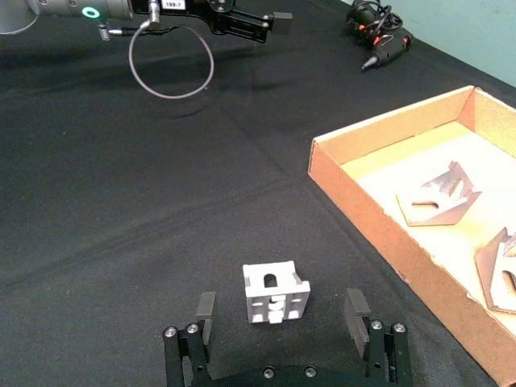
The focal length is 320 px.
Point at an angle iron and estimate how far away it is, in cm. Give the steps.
Location: (276, 292)
Edge pixels: (245, 295), (310, 289)
Span in the image = √((310 − 245)² + (295 − 289)²) = 65 px
True span ≈ 3.5 cm
Depth = focal length × true span ÷ span in the image = 320 × 3.5 ÷ 65 = 17.2 cm
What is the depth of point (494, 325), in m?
0.17
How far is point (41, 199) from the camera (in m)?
0.27
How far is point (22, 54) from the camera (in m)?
0.45
